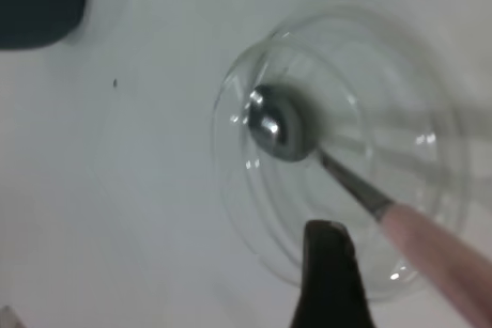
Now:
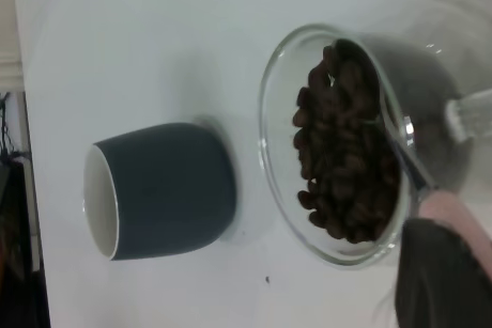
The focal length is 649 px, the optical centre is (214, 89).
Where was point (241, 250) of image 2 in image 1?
[88, 56]
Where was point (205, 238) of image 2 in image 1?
[42, 36]
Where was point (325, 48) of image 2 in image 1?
out of view
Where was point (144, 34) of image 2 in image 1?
out of view
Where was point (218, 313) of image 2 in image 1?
[63, 137]
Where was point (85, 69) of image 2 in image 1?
out of view
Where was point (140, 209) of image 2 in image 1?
out of view
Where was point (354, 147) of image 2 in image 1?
out of view
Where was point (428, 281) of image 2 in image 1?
on the gripper
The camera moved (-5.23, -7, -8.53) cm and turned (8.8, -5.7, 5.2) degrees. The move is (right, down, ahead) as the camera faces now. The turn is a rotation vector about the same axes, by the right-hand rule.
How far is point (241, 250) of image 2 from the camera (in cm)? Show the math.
Same point in image 1: (88, 56)
Lens distortion: small
With the camera's turn undone = (88, 56) rotated by (-8.8, 5.7, -5.2) degrees = (156, 164)
Shift in y = 164 − 250 = -86 px
Pixels from centre = 164 − 89 = 75 px
Depth = (focal length × move down − pixels from centre × move ahead) / shift = (649 × (-7) − 75 × (-8.53)) / (-86) = (-4543 − (-639.75)) / (-86) = -3903.25 / (-86) = 45.4 cm
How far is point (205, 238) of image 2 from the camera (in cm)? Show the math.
Same point in image 1: (42, 36)
Lens distortion: small
With the camera's turn undone = (42, 36) rotated by (-8.8, 5.7, -5.2) degrees = (110, 149)
Shift in x = 110 − 205 = -95 px
Pixels from centre = 110 − 214 = -104 px
Depth = (focal length × move right − pixels from centre × move ahead) / shift = (649 × (-5.23) − (-104) × (-8.53)) / (-95) = (-3394.27 − 887.12) / (-95) = -4281.39 / (-95) = 45.1 cm
